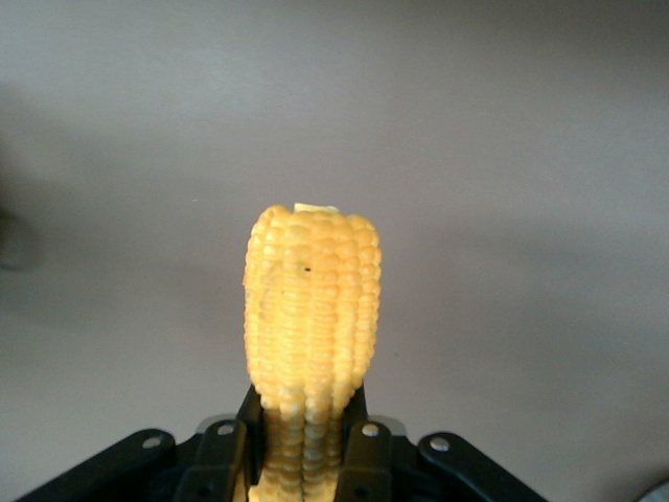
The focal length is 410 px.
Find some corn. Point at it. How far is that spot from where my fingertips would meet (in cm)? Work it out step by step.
Where the fingertips would meet: at (310, 399), depth ≈ 16.4 cm
Corn: at (312, 274), depth ≈ 12.0 cm
Ahead = object depth - fingertip depth = 12.0 - 16.4 = -4.4 cm
Right of the fingertips ≈ 0.3 cm
Down from the fingertips ≈ -5.3 cm
Distance = √(ahead² + right² + down²) = √((-4.4)² + 0.3² + (-5.3)²) = 6.9 cm
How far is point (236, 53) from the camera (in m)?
0.39
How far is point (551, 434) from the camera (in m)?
0.44
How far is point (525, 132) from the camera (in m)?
0.37
